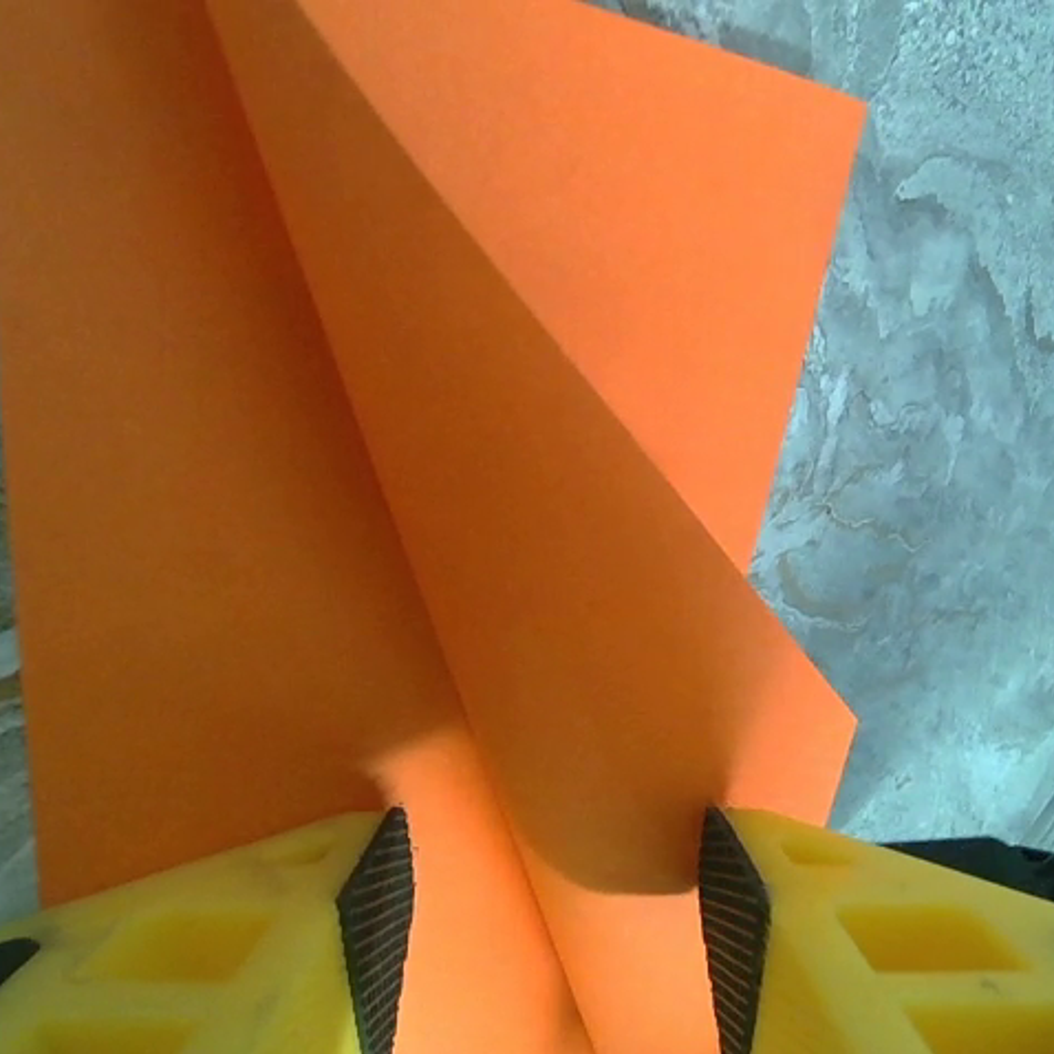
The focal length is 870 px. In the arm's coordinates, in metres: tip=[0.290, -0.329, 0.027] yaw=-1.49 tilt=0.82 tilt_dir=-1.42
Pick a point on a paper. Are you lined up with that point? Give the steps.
Paper: at (490, 442)
Where the gripper would land if lowered vertically: (511, 826)
Error right in the image ≈ -0.003 m
Error up in the image ≈ 0.046 m
Image right, in the arm's axes = (cos(yaw), sin(yaw)) = (cos(-1.49), sin(-1.49)) = (0.081, -0.997)
Image up, in the arm's axes = (-sin(yaw), cos(yaw)) = (0.997, 0.081)
Move = error right × image right + error up × image up = -0.003 × (0.081, -0.997) + 0.046 × (0.997, 0.081) = (0.046, 0.007) m
New position = tip + move = (0.290, -0.329) + (0.046, 0.007) = (0.336, -0.322) m
Distance to move = √(0.046² + 0.007²) = 0.047 m
Lined up (within 0.02 m)? 0.047 ≥ 0.02, so no
